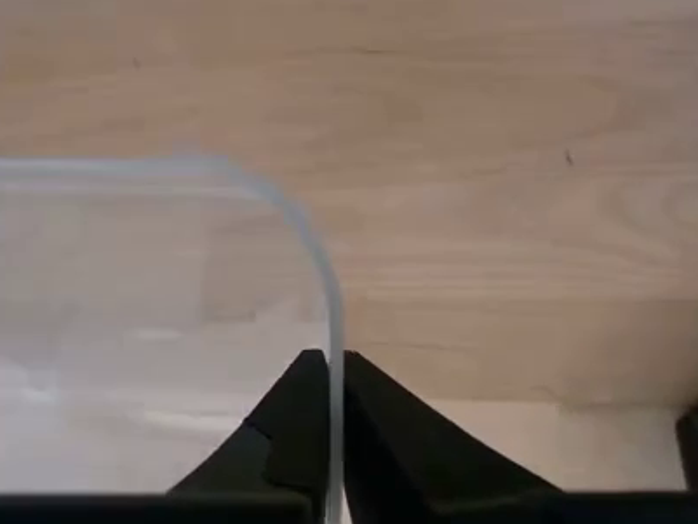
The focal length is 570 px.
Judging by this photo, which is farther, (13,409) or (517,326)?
(13,409)

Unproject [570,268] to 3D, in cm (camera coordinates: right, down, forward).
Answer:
(7.8, 0.3, 21.0)

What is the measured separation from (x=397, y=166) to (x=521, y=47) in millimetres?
53

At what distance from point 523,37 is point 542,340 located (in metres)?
0.108

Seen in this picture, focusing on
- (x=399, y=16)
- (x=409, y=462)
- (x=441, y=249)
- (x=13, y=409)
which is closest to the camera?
(x=409, y=462)

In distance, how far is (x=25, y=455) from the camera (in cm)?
25.3

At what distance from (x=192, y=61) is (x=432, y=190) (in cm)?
9.8

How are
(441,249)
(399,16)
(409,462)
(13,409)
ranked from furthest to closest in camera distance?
(13,409)
(441,249)
(399,16)
(409,462)

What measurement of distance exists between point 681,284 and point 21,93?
10.10 inches

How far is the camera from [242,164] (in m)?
0.213

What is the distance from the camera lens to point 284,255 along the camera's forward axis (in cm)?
22.4

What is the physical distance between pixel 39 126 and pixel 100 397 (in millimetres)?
123

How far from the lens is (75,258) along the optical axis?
23.7 cm

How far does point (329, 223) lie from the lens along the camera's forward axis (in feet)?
0.710

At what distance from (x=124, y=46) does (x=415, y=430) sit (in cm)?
18.9

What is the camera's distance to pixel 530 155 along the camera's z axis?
7.77 inches

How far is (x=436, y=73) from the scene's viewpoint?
19.2 centimetres

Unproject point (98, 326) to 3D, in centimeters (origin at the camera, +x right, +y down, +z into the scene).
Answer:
(-11.3, 2.9, 24.3)

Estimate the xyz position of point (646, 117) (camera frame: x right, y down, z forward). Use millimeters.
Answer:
(92, -45, 188)

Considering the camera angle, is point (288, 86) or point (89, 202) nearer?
point (288, 86)

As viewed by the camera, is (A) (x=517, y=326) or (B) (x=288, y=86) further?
(A) (x=517, y=326)

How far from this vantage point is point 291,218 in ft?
0.716

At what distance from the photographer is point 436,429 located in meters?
0.072
